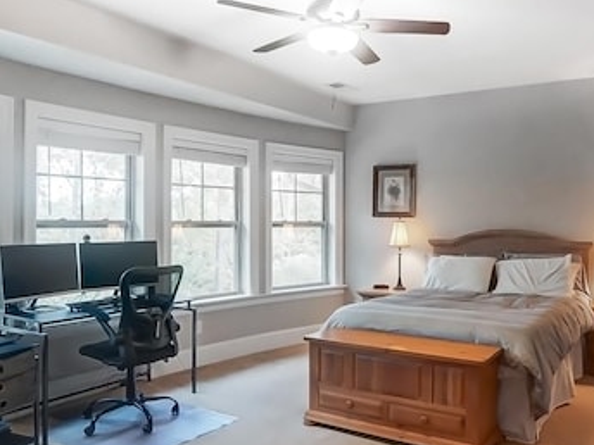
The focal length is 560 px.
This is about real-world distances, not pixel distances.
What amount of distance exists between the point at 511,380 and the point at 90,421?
8.72 ft

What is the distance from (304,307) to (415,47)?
3048 millimetres

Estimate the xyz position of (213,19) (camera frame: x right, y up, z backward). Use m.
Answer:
(-0.54, 1.34, -3.81)

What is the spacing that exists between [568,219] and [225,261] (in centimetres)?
327

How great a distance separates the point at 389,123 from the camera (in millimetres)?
6179

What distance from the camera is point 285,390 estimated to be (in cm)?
440

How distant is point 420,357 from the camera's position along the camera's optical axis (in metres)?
3.23

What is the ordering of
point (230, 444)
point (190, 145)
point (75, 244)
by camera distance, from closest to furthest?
1. point (230, 444)
2. point (75, 244)
3. point (190, 145)

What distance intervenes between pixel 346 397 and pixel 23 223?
2.47 m

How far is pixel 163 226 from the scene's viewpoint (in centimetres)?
492

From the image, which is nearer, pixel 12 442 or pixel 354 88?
pixel 12 442

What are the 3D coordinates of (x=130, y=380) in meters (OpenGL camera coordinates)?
(-1.09, -1.05, -3.90)

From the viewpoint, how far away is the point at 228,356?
213 inches

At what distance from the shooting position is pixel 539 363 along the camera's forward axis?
3.18m

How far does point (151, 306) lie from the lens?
12.3ft

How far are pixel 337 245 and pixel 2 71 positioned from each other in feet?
12.1

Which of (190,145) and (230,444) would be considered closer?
(230,444)

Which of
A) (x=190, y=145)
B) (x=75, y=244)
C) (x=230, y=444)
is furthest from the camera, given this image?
(x=190, y=145)

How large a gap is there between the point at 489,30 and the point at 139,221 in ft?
10.1

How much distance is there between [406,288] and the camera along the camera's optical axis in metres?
5.97

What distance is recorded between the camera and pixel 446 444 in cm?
311

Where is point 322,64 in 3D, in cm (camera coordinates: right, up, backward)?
(22, 133, -477)

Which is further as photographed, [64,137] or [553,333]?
[64,137]
